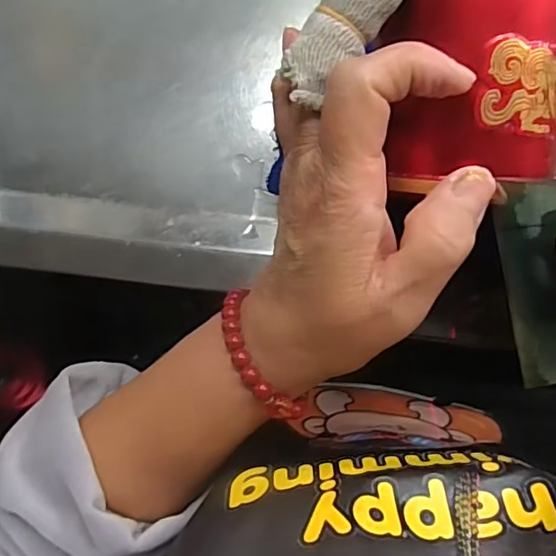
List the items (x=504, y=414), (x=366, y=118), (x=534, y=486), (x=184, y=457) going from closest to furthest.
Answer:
(x=366, y=118), (x=534, y=486), (x=184, y=457), (x=504, y=414)

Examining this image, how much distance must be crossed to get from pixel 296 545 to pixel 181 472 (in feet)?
0.239

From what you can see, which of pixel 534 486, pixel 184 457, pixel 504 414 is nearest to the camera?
pixel 534 486

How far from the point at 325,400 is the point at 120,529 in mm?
134

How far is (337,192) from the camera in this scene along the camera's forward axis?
189 millimetres

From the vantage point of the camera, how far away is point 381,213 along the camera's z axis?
193 mm

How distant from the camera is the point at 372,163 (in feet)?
0.614

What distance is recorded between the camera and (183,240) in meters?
0.328

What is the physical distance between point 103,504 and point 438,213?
186 millimetres

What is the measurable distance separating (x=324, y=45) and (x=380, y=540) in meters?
0.170

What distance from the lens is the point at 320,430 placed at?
0.986 ft

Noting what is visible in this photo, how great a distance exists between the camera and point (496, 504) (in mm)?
205

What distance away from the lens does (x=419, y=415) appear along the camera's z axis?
329mm

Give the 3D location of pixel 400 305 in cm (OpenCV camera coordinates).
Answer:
(4.2, 0.9, 19.3)

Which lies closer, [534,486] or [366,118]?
[366,118]

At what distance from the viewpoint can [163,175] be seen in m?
0.339

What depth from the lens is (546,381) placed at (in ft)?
0.752

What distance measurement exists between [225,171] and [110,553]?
205 mm

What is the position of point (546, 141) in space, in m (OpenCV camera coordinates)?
(0.099, -0.050, 0.204)

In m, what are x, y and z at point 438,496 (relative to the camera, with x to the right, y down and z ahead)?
(0.061, 0.082, 0.211)

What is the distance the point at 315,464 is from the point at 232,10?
26.5 centimetres

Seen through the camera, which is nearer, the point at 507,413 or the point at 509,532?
the point at 509,532

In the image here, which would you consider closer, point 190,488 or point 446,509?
point 446,509
